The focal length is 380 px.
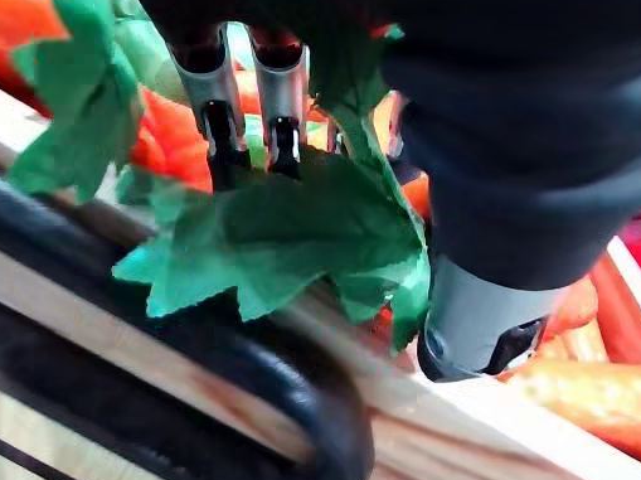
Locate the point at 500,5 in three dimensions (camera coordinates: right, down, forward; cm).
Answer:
(1.6, -2.0, 3.3)

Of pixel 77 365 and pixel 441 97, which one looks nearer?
pixel 441 97

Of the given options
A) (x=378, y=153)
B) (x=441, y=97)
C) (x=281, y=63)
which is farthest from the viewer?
(x=281, y=63)

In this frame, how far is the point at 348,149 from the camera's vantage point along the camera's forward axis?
0.091 m

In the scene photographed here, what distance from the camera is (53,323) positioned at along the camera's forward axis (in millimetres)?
87

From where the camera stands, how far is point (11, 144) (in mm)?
82

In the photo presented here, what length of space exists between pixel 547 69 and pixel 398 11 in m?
0.017

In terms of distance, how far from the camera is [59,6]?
0.280 ft

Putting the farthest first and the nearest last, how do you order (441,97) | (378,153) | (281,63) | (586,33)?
(281,63), (378,153), (441,97), (586,33)

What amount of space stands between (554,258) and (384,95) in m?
0.053

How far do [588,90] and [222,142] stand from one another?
4.66 inches

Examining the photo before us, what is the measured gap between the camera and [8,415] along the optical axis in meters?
0.132

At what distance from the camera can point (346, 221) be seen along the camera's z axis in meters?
0.086

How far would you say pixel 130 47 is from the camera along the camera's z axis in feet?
0.439

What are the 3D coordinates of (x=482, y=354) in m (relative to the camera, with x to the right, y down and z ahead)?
(0.036, 0.025, 0.082)

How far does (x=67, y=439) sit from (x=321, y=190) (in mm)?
123

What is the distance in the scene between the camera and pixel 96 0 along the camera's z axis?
8.6cm

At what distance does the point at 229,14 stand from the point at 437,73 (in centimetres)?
3.5

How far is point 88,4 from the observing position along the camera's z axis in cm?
8.5

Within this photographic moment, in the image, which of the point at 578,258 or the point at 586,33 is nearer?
the point at 586,33

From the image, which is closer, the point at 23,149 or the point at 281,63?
the point at 23,149

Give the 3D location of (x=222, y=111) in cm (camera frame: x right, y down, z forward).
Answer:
(-3.4, -4.5, 13.3)

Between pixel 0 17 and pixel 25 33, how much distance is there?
0.010 metres
